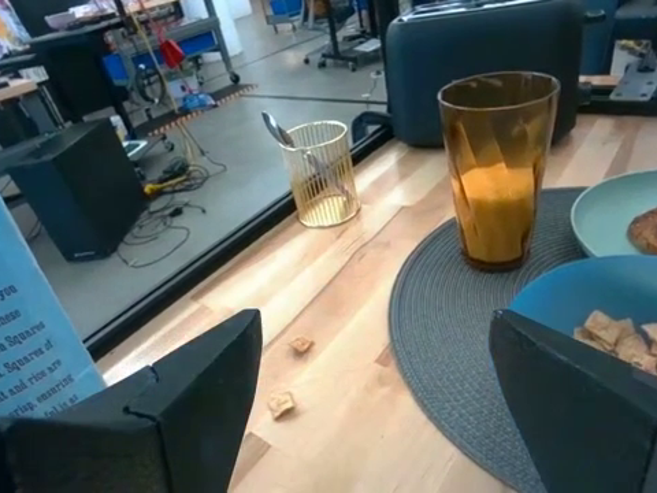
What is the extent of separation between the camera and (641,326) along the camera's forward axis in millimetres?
294

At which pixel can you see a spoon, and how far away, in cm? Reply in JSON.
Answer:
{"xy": [275, 130], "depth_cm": 48.1}

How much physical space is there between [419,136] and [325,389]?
1.401 ft

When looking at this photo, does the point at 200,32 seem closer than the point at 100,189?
No

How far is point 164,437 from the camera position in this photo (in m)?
0.061

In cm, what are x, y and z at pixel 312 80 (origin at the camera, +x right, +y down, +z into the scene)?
(-16.0, -171.0, 457.3)

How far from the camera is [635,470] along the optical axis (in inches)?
2.37

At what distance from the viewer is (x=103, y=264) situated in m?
2.323

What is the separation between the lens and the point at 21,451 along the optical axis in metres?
0.037

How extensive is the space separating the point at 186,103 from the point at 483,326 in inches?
176.21

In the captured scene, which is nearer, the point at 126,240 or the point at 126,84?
the point at 126,240

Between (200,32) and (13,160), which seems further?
(200,32)

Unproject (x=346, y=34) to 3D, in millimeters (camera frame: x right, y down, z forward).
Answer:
(221, -2505, 5254)

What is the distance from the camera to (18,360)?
150 mm

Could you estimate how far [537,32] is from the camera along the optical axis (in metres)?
0.515

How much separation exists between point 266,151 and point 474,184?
301.7 cm

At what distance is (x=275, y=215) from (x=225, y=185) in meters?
2.417

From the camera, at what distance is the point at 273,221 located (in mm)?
561
